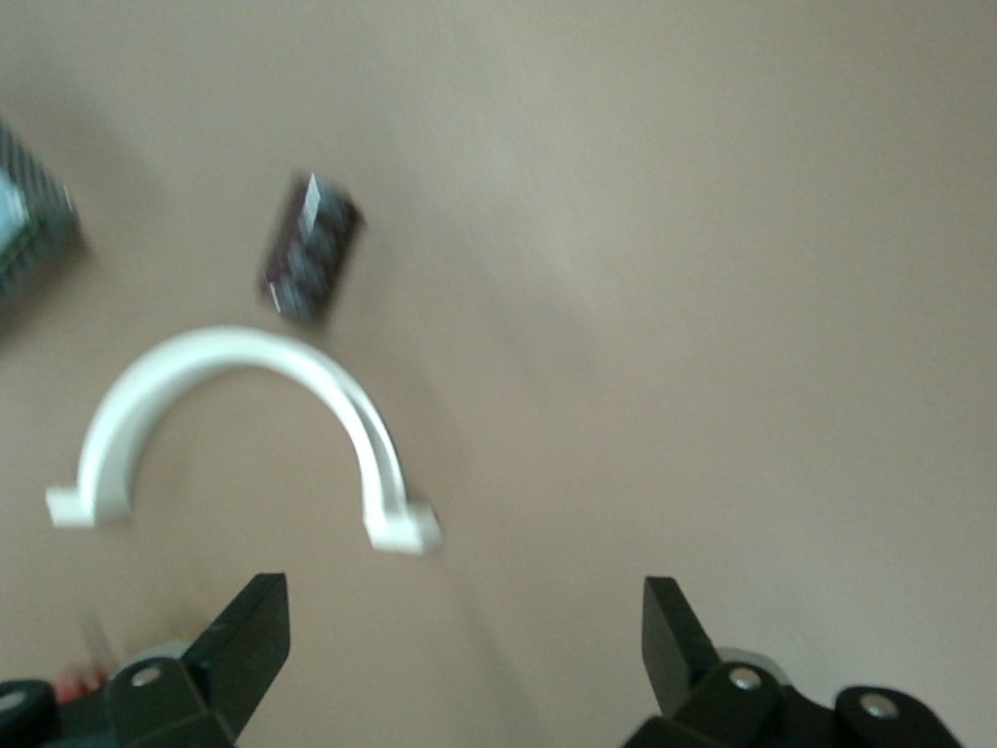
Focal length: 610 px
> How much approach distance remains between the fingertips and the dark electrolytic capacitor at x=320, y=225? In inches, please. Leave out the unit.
5.1
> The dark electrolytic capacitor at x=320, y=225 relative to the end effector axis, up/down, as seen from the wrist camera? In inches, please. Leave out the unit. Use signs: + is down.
-4.9
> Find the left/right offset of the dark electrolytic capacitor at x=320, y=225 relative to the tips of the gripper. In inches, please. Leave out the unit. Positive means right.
-3.0
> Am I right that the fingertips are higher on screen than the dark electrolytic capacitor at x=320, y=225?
no
